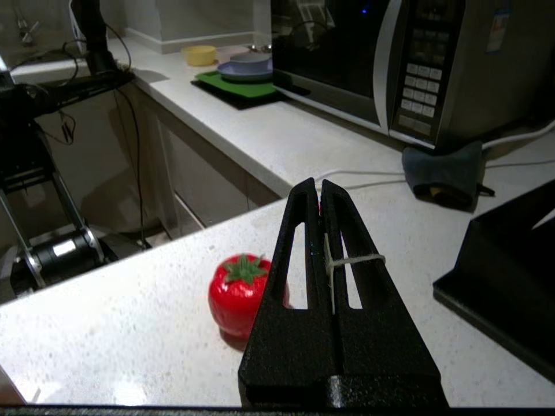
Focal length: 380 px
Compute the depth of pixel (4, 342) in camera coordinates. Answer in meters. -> It's about 0.368 meters away.
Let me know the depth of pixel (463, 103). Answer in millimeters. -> 601 millimeters from the camera.
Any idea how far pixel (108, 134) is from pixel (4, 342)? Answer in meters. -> It comes to 1.309 meters.
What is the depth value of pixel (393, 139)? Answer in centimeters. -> About 73.7 centimeters.
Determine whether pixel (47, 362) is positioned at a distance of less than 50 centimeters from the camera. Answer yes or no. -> yes
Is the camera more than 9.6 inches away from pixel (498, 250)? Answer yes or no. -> yes
